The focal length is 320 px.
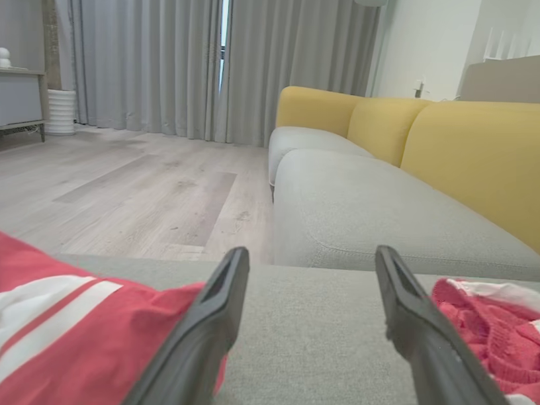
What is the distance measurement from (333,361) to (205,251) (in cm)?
100.6

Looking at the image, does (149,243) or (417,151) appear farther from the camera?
(417,151)

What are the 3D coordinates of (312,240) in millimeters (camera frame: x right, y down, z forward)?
(81, 74, 618)

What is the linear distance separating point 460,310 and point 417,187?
2.741ft

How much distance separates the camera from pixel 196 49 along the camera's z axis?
131.31 inches

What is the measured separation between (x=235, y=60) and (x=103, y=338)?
353.9 cm

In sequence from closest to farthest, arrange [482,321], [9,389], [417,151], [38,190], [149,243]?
[9,389] < [482,321] < [149,243] < [417,151] < [38,190]

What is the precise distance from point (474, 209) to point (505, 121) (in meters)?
0.28

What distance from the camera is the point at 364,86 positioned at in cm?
342.0

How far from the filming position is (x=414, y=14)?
2.38 m

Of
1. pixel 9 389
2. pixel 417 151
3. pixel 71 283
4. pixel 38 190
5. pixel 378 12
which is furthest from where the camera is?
pixel 378 12

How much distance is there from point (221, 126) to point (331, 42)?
139.5 centimetres

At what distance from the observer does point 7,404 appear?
0.12 metres

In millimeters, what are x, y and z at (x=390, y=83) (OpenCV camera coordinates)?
(1022, -1017, 2738)

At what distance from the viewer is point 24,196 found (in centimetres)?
154.1

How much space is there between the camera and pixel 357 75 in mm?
3388

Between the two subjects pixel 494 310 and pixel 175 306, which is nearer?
pixel 175 306

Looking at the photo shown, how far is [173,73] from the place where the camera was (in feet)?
11.15

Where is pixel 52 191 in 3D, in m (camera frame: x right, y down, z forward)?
(-1.008, -0.046, 1.627)

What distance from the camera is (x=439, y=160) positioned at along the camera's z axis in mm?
1230

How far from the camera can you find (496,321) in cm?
25.5

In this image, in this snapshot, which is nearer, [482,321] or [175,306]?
[175,306]

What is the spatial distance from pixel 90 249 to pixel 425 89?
206.2 centimetres
